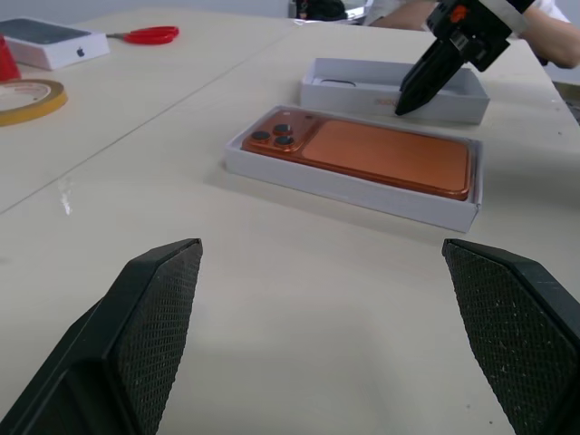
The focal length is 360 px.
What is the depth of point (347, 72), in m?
0.413
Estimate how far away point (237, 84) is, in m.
0.414
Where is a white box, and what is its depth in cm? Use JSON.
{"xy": [456, 215], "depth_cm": 21.6}
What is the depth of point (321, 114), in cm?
30.0
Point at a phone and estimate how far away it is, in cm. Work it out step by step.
Pixel: (431, 165)
Edges: (255, 128), (471, 173)
Size in pixels = √((471 - 255)² + (173 - 128)²) = 221 px
True size ≈ 15.6 cm
Depth = focal length · true size / size in pixels = 360 · 15.6 / 221 = 25.4 cm
